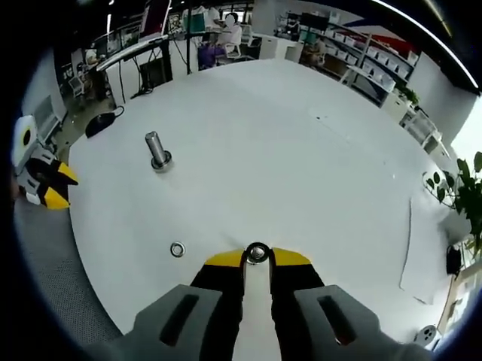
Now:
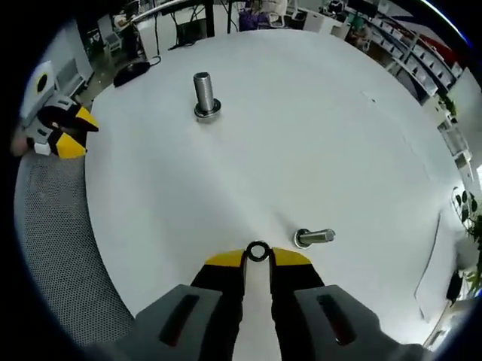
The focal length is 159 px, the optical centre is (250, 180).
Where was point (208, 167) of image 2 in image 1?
[166, 210]
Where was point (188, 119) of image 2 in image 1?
[148, 170]
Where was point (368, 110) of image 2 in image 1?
[312, 129]
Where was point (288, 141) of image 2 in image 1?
[229, 178]
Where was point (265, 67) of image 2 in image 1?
[211, 110]
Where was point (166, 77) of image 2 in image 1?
[128, 129]
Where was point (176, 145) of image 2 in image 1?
[141, 194]
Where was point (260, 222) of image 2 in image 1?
[211, 249]
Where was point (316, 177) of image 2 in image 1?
[256, 205]
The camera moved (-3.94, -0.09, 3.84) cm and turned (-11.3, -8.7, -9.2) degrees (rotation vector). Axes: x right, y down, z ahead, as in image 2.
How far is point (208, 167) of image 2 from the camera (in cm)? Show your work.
Same point in image 1: (166, 210)
Lens distortion: too large to triangulate
Estimated depth ≈ 17.6 cm
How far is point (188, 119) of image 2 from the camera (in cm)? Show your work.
Same point in image 1: (148, 170)
Lens distortion: too large to triangulate
Estimated depth ≈ 20.2 cm
